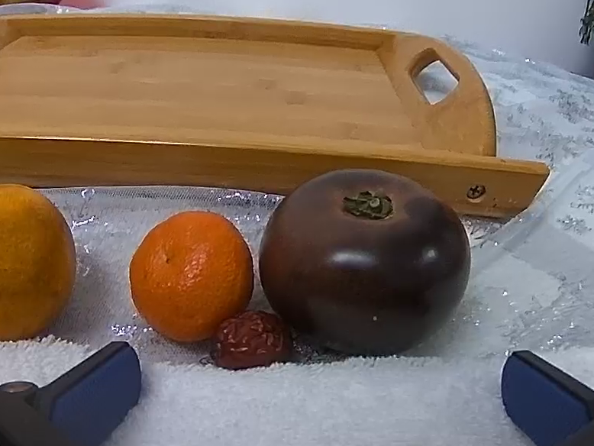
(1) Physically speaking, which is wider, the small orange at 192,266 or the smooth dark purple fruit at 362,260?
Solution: The smooth dark purple fruit
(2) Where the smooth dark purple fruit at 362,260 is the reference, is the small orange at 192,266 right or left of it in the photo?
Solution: Left
